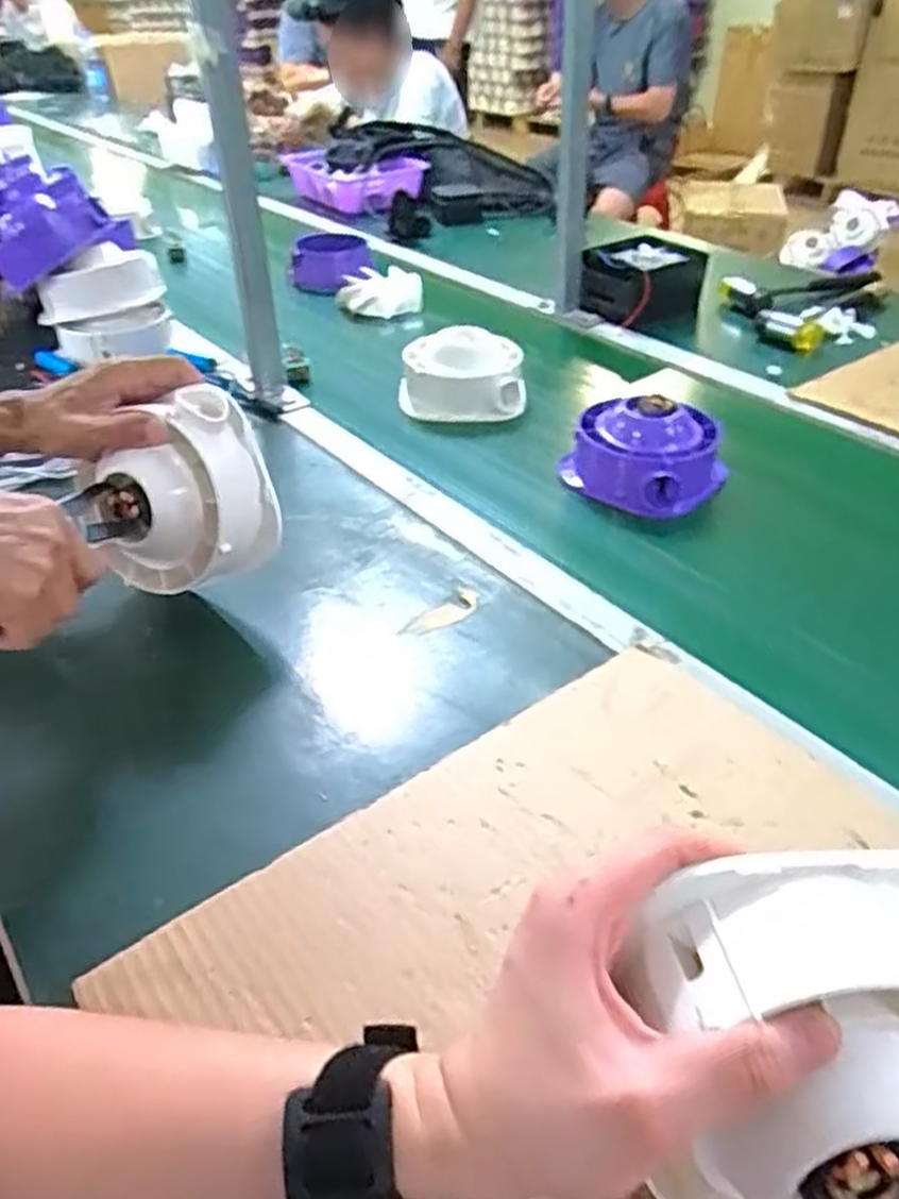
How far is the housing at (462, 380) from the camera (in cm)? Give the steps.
Edges: (398, 388), (526, 388)
Real span ≈ 14.1 cm
Apparent span = 526 - 398 = 128 px
Focal length ≈ 840 px
Depth = focal length · real span / apparent span = 840 · 14.1 / 128 = 92.5 cm
